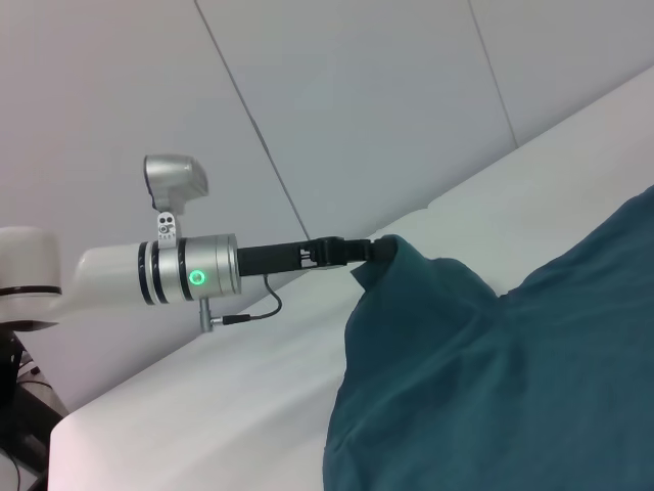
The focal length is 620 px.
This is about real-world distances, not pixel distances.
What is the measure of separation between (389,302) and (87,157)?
0.467 meters

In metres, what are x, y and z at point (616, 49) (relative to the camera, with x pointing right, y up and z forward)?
(0.488, 0.342, 1.076)

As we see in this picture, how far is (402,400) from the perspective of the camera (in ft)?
1.656

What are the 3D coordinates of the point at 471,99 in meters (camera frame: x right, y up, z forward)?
(0.222, 0.238, 0.997)

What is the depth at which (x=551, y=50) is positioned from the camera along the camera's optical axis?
3.383ft

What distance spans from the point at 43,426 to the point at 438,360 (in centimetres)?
158.1

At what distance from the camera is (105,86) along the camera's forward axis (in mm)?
792

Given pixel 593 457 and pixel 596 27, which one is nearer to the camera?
pixel 593 457

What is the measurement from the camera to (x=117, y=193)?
82.4 centimetres

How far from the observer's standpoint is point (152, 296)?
0.518 metres

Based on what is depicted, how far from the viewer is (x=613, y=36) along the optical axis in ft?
3.504

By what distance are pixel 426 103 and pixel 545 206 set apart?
0.970 ft

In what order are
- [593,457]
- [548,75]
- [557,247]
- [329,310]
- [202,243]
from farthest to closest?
[548,75] → [329,310] → [557,247] → [202,243] → [593,457]

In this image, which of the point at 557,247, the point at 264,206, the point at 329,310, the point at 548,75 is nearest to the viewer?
the point at 557,247

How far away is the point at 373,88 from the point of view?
3.061 feet

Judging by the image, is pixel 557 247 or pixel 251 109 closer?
pixel 557 247

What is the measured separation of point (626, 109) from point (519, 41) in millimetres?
199

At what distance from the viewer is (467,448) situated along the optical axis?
42.8 cm

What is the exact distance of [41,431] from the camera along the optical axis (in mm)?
1765

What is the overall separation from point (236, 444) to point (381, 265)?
0.215 metres

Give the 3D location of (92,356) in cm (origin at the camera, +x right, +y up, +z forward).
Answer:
(-33.1, -14.9, 86.0)

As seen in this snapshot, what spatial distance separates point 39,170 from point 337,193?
40.9cm

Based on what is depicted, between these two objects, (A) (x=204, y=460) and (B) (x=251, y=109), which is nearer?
(A) (x=204, y=460)
